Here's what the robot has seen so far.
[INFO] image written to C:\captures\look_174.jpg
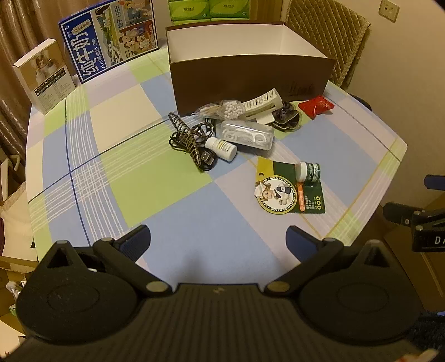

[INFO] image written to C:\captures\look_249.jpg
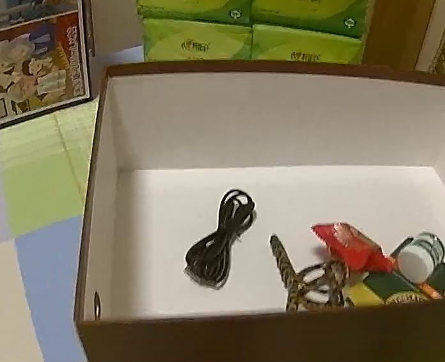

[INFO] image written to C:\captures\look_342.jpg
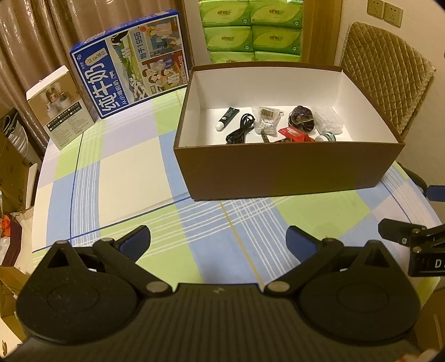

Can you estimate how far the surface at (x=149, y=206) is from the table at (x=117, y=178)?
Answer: 105 mm
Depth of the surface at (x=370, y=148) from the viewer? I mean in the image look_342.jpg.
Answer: 227 mm
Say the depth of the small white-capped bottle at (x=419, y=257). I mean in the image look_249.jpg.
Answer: 359 mm
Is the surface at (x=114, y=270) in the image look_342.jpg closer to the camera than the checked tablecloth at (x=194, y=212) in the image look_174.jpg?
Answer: yes
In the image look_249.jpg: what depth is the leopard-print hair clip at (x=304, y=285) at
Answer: 357 mm
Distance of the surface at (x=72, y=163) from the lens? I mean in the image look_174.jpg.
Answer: 342 mm
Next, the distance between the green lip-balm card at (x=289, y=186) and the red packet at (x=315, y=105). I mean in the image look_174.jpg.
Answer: 205 mm
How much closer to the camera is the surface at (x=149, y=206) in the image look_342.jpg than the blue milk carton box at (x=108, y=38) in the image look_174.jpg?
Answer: 107 mm
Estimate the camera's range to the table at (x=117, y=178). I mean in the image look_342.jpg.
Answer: 379 mm
